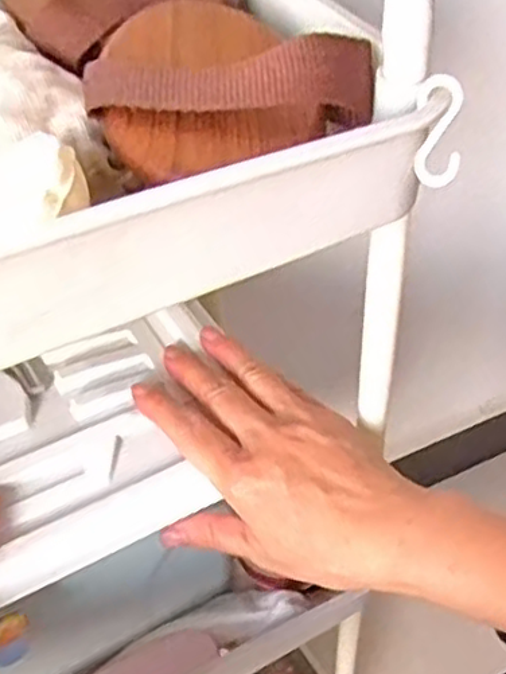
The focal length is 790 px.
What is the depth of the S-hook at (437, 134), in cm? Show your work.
Edge pixels: (441, 73), (436, 189)
Actual span ≈ 3.7 cm
Apparent span = √((441 - 436)² + (189 - 73)²) = 116 px
Distance = focal length × actual span / apparent span = 790 × 3.7 / 116 = 25.2 cm
